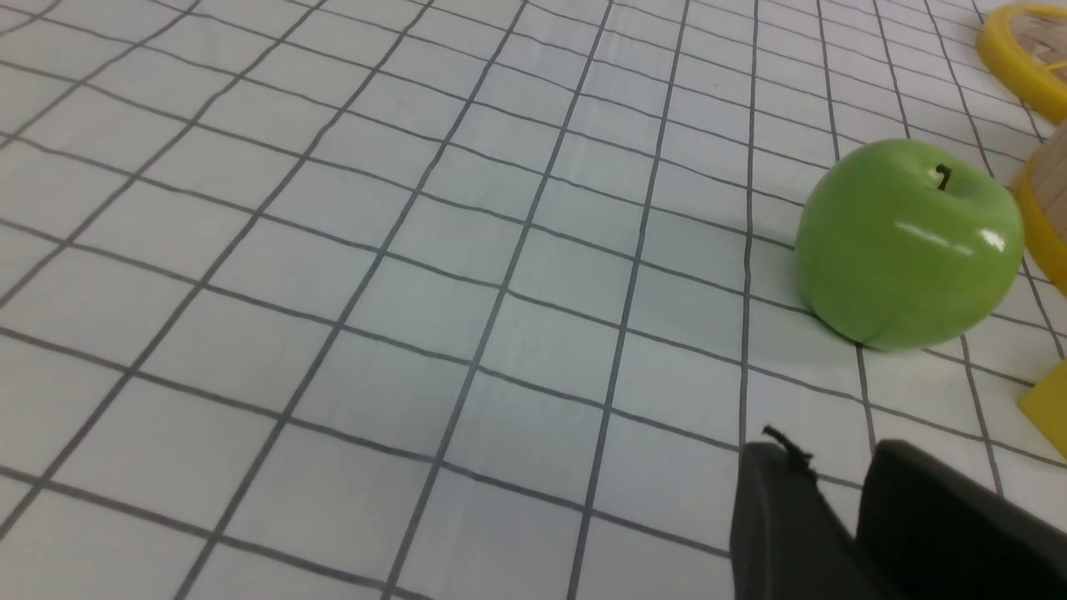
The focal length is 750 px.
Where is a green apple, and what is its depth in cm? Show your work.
Location: (909, 236)
Edge pixels: (859, 341), (952, 156)
Apparent size = √((952 - 859)² + (341 - 156)²) = 207 px
True size ≈ 7.7 cm
Depth = focal length · true size / apparent size = 750 · 7.7 / 207 = 27.9 cm
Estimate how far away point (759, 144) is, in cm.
40.1
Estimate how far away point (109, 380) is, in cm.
22.7
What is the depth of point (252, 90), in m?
0.34
